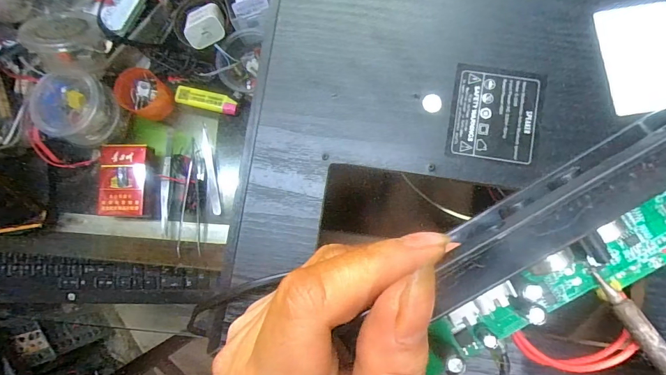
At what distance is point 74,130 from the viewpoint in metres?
0.457

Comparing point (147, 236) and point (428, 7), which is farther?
point (147, 236)

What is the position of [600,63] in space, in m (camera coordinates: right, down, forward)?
(0.146, -0.067, 0.215)

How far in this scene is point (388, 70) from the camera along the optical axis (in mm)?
223

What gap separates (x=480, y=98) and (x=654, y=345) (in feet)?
0.445

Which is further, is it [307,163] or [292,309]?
[307,163]

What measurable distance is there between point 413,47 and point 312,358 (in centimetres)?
18.1

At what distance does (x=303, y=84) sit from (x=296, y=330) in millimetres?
153

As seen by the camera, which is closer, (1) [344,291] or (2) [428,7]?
(1) [344,291]

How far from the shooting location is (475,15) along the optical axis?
0.736 feet

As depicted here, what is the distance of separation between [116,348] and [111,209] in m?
0.991

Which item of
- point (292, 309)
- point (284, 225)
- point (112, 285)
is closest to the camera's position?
point (292, 309)

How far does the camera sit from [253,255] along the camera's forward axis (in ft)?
0.701

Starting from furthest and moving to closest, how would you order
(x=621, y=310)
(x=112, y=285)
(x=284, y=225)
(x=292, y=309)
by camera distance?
(x=112, y=285) → (x=284, y=225) → (x=621, y=310) → (x=292, y=309)

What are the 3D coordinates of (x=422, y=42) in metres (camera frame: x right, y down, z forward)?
(0.051, -0.083, 0.224)

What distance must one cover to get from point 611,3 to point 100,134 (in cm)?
51.0

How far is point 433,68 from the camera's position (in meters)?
0.221

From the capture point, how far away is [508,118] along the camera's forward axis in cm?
21.6

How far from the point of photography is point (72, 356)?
104.4 cm

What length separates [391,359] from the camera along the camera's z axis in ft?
0.358

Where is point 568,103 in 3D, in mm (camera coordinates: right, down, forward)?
(128, -45, 213)

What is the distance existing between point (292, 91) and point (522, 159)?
0.434 ft

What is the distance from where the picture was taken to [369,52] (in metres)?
0.224
